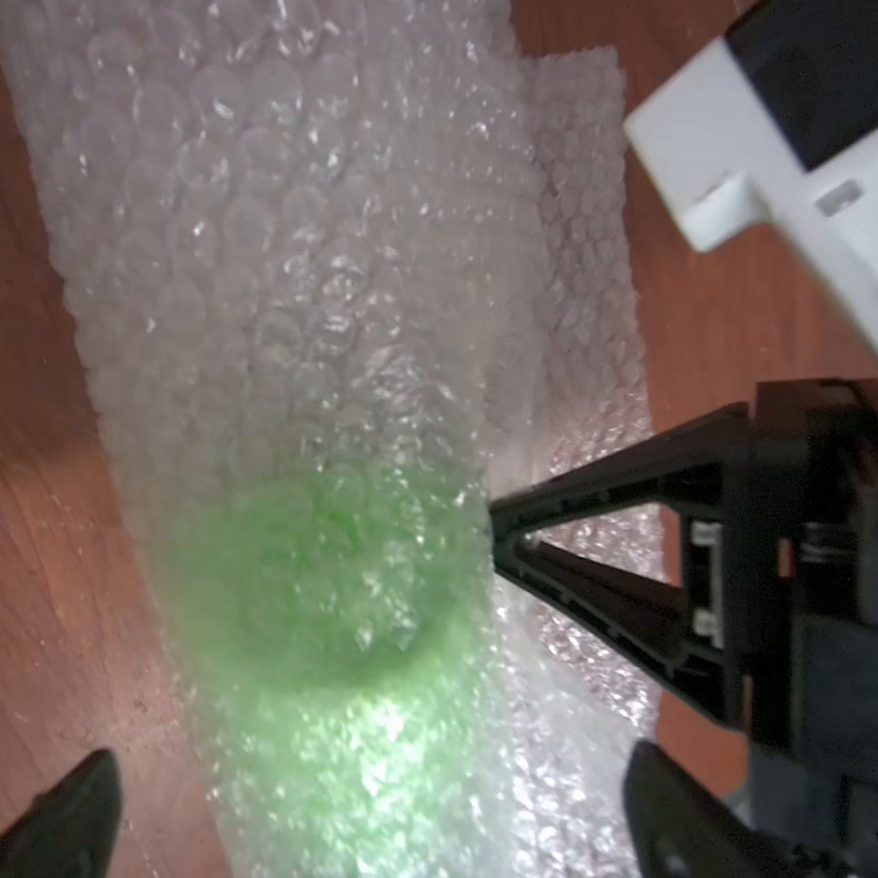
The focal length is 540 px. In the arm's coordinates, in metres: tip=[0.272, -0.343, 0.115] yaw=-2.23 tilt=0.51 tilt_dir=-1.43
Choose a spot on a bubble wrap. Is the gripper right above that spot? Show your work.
Bubble wrap: at (295, 190)
Where the gripper would land: (278, 577)
Offset right in the picture: about -0.006 m, after correcting for the viewing angle (in raw pixels, the point is right of the landing spot)
Offset up in the picture: about 0.099 m
Picture right, in the arm's axes = (cos(yaw), sin(yaw)) = (cos(-2.23), sin(-2.23)) = (-0.612, -0.790)
Picture up, in the arm's axes = (-sin(yaw), cos(yaw)) = (0.790, -0.612)
Move = offset right * picture right + offset up * picture up = -0.006 * (-0.612, -0.790) + 0.099 * (0.790, -0.612) = (0.082, -0.056) m
New position = tip + move = (0.272, -0.343) + (0.082, -0.056) = (0.354, -0.399) m
Length of the move = sqrt(0.082^2 + (-0.056)^2) = 0.099 m
Lined up (within 0.02 m)? 0.099 >= 0.02, so no
